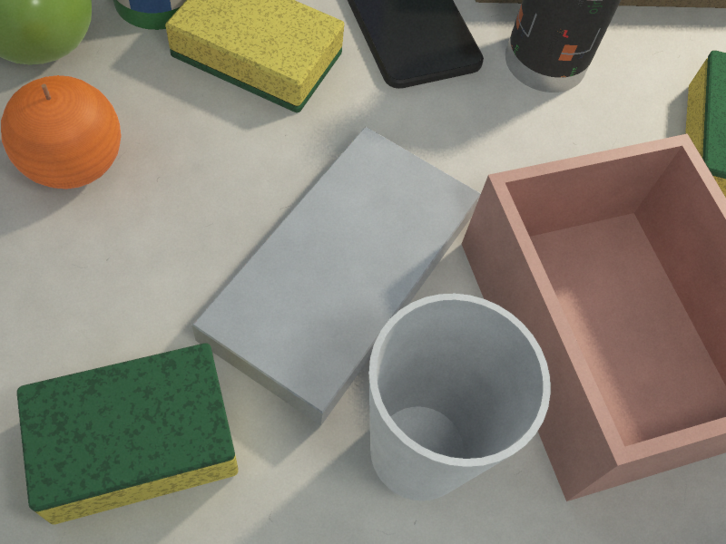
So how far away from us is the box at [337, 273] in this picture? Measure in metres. 0.439 m.
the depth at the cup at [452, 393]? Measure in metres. 0.404 m.
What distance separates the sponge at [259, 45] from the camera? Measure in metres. 0.503 m.
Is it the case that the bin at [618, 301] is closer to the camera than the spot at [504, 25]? Yes.
